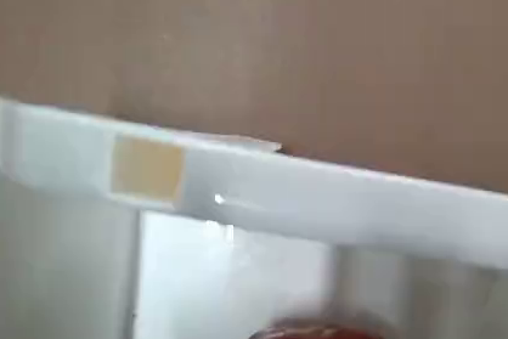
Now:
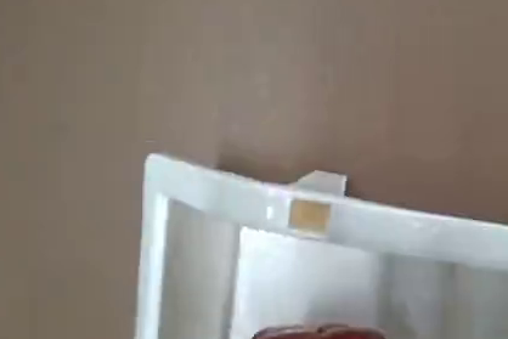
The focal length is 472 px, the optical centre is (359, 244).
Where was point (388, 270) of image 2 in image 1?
[335, 267]
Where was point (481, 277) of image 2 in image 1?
[453, 276]
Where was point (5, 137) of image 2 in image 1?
out of view
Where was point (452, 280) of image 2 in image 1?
[417, 279]
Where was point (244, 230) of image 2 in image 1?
[146, 213]
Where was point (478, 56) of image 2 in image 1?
out of view
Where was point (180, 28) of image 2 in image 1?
out of view
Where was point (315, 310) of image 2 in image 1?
[242, 318]
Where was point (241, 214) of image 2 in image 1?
[27, 166]
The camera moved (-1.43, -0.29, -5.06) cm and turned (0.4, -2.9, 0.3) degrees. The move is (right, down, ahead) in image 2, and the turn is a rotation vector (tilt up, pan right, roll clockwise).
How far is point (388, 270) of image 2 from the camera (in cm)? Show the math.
Same point in image 1: (335, 267)
Lens distortion: small
Without the rotation = (335, 267) rotated by (-0.4, 2.9, -0.3) degrees = (359, 270)
Parallax in x = 359 − 388 = -29 px
Pixels from centre = 359 − 359 = 0 px
Depth = (focal length × move right − pixels from centre × move ahead) ÷ parallax = (472 × (-1.43) − 0 × (-5.06)) ÷ (-29) = (-674.96 − 0) ÷ (-29) = -674.96 ÷ (-29) = 23.3 cm
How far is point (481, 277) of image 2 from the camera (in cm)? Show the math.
Same point in image 1: (453, 276)
Lens distortion: small
Without the rotation = (453, 276) rotated by (-0.4, 2.9, -0.3) degrees = (478, 279)
Parallax in x = 478 − 481 = -3 px, too small to triangulate
Estimated depth ≈ 23.5 cm
